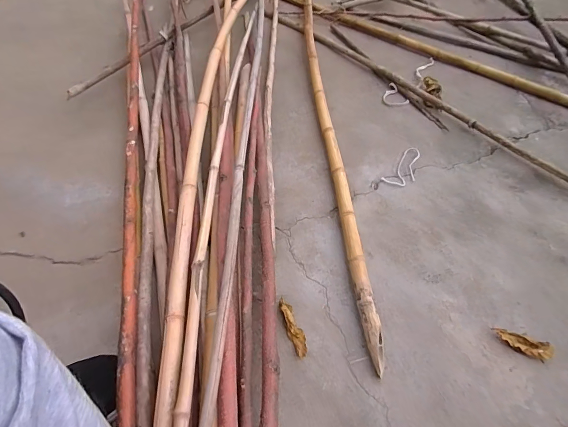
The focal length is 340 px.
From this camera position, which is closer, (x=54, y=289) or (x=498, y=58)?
(x=54, y=289)

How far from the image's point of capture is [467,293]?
1.961 feet

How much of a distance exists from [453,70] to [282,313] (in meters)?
0.88

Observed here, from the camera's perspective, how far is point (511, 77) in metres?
0.96

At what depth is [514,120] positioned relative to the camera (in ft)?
2.85

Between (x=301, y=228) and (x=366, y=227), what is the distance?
0.13 meters

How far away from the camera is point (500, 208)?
2.294ft

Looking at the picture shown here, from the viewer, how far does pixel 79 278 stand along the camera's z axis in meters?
0.62

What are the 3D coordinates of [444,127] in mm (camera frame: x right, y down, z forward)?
(398, -213, 842)

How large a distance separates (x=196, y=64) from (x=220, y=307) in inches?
32.64

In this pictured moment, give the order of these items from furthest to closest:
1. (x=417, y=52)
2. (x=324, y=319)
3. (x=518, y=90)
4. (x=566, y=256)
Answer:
(x=417, y=52) > (x=518, y=90) > (x=566, y=256) > (x=324, y=319)

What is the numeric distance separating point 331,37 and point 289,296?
86.8cm

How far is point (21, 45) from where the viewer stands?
98.9 cm

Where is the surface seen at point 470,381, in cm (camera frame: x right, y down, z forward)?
(28.4, 25.5, 51.9)

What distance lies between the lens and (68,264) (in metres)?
0.63

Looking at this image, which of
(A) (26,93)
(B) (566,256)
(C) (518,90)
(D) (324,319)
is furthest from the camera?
(C) (518,90)

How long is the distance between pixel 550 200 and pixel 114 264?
877 mm

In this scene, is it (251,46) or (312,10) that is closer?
(251,46)

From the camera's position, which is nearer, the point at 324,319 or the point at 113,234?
the point at 324,319

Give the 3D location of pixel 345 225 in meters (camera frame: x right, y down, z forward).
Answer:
(0.116, 0.022, 0.640)

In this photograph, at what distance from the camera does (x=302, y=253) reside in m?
0.64

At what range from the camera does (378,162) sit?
78.1 cm

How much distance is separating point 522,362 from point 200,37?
3.764 ft
